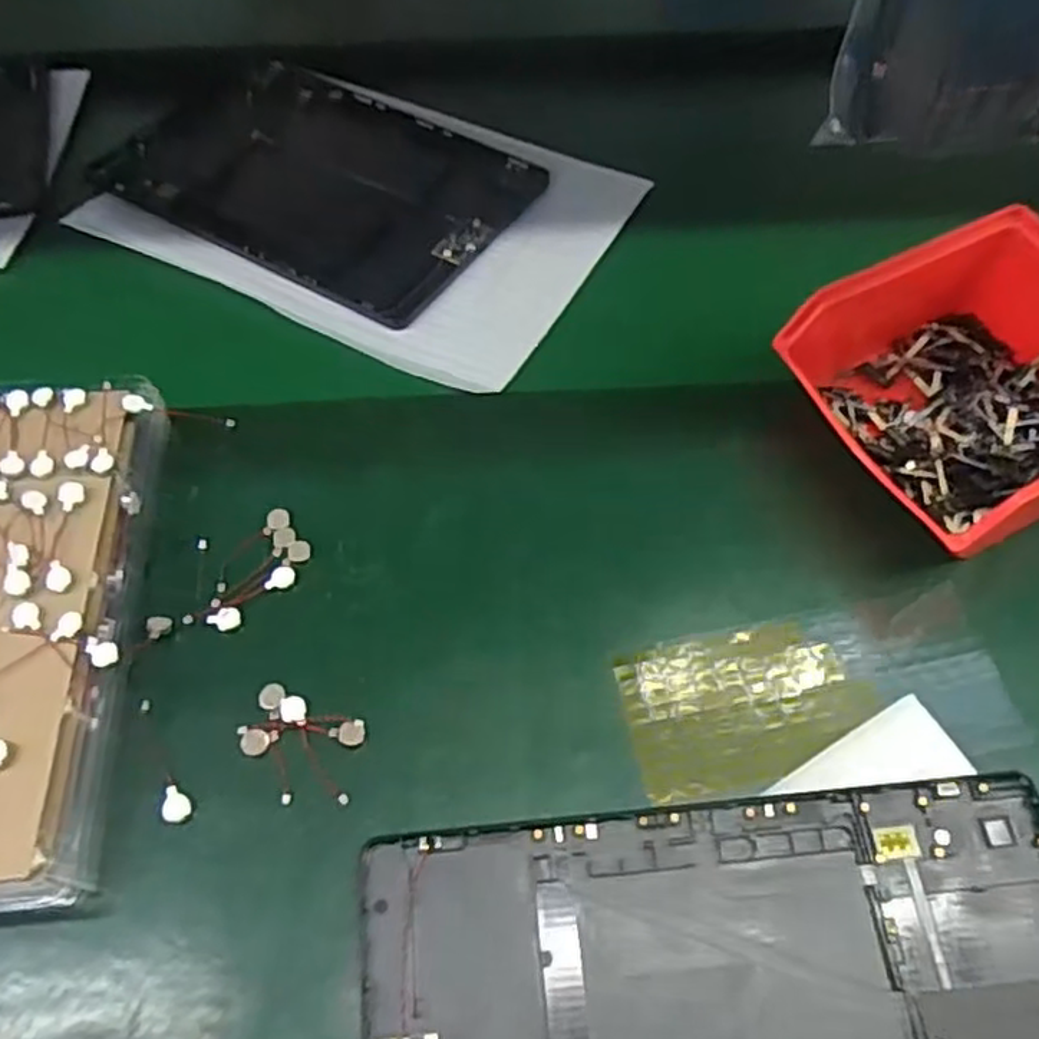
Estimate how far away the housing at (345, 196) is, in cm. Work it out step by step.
Edges: (90, 167), (546, 184)
Real span: about 26.8 cm
Span in the image = sqrt((546 - 90)^2 + (184 - 167)^2) = 456 px
Focal length: about 860 px
Distance from the camera = focal length * real span / span in the image = 860 * 26.8 / 456 = 50.5 cm
